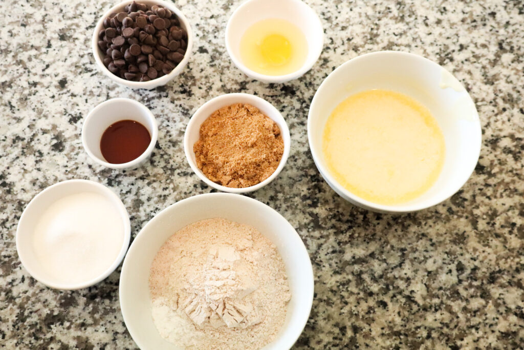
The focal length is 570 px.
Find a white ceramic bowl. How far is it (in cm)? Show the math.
Pixel: (417, 88)
Opposite edges: (325, 81), (479, 153)
Size in pixels = sqrt((479 - 325)^2 + (153 - 81)^2) = 170 px
Actual size ≈ 15.7 cm
Depth = focal length * actual size / size in pixels = 570 * 15.7 / 170 = 52.6 cm
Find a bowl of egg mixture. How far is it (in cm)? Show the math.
Pixel: (394, 132)
Opposite edges: (309, 110), (477, 155)
Size in pixels = sqrt((477 - 309)^2 + (155 - 110)^2) = 174 px
Actual size ≈ 16.3 cm
Depth = focal length * actual size / size in pixels = 570 * 16.3 / 174 = 53.4 cm
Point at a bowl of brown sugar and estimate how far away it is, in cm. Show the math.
Pixel: (237, 143)
Opposite edges: (183, 145), (289, 140)
Size in pixels = sqrt((289 - 183)^2 + (145 - 140)^2) = 106 px
Actual size ≈ 9.7 cm
Depth = focal length * actual size / size in pixels = 570 * 9.7 / 106 = 52.2 cm
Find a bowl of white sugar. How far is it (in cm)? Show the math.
Pixel: (72, 234)
Opposite edges: (23, 266), (122, 203)
Size in pixels = sqrt((122 - 23)^2 + (266 - 203)^2) = 117 px
Actual size ≈ 10.5 cm
Depth = focal length * actual size / size in pixels = 570 * 10.5 / 117 = 51.2 cm
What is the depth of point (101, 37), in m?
0.539
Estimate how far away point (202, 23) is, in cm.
57.9
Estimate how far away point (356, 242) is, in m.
0.535
